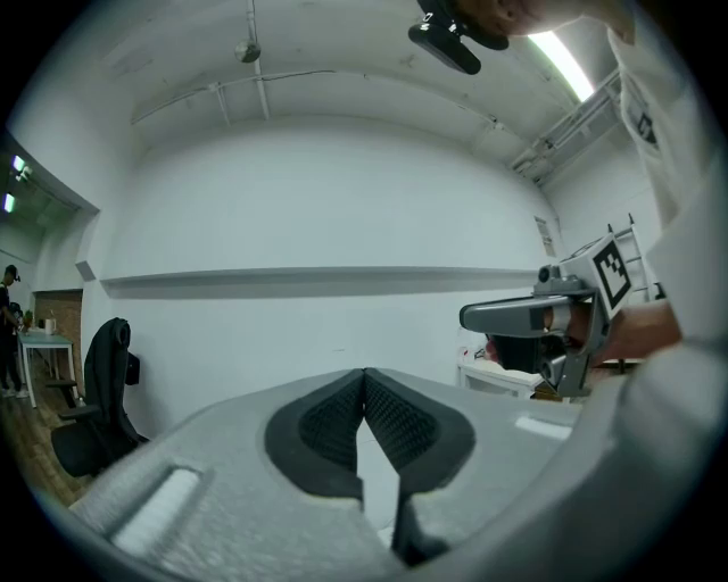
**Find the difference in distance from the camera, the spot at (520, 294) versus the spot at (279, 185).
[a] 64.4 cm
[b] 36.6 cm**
b

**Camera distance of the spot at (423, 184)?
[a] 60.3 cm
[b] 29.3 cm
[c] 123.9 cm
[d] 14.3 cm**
c

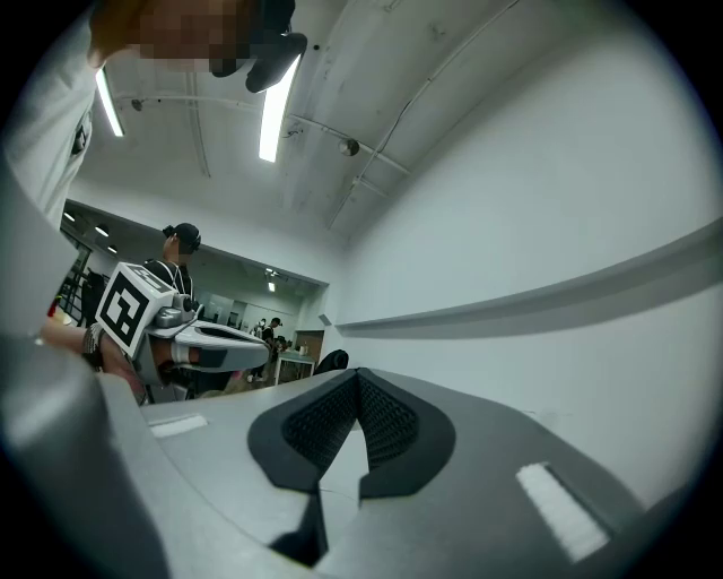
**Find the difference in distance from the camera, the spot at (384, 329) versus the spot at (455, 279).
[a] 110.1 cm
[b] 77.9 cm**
b

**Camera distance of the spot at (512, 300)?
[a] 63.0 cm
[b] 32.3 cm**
a

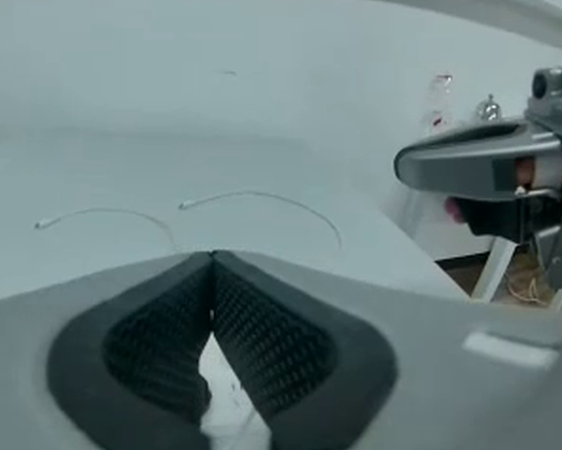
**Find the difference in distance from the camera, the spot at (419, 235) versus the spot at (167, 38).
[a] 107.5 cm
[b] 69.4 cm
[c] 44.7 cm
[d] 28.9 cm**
b

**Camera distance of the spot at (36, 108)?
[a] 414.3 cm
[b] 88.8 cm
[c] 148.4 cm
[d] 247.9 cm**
b

